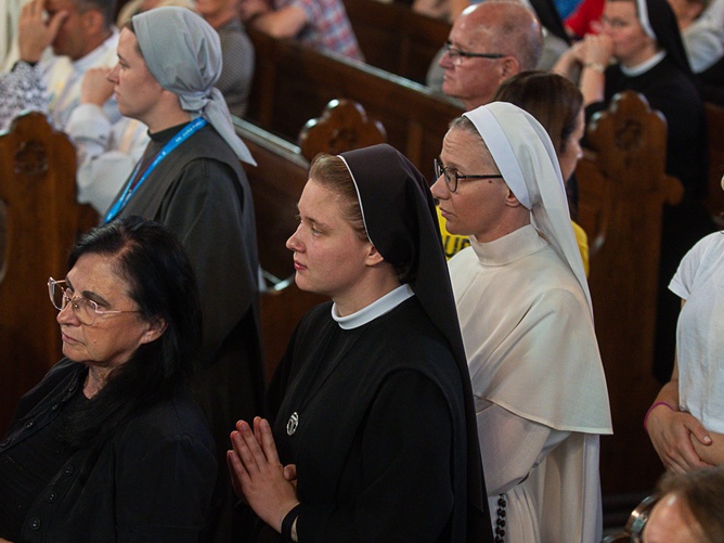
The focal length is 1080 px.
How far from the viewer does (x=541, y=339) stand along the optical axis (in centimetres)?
266

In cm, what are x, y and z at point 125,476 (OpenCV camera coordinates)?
(-49, 42, 224)

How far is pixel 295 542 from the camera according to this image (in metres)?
2.33

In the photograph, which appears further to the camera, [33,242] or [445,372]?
[33,242]

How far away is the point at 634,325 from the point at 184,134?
2.09 m

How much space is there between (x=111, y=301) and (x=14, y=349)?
2.25 metres

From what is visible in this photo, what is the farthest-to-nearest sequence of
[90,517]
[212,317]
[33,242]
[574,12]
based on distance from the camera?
1. [574,12]
2. [33,242]
3. [212,317]
4. [90,517]

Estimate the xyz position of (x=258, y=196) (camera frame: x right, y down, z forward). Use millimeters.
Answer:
(-486, -351, 5095)

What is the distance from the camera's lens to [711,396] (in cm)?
270

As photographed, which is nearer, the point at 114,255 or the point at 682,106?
the point at 114,255

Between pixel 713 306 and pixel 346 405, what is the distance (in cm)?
102

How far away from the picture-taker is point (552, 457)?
2842mm

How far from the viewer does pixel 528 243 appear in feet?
9.15

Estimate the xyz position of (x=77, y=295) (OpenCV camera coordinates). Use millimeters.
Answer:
(-633, 53, 2409)

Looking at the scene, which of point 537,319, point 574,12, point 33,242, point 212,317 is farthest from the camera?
point 574,12

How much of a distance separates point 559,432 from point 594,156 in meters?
2.10

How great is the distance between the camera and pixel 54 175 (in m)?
4.42

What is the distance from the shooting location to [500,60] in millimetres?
4001

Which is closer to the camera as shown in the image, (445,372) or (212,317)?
(445,372)

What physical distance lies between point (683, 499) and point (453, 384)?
1.98 ft

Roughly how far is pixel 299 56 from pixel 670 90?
7.67ft

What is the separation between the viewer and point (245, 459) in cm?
243

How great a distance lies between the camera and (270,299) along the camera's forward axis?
14.7ft
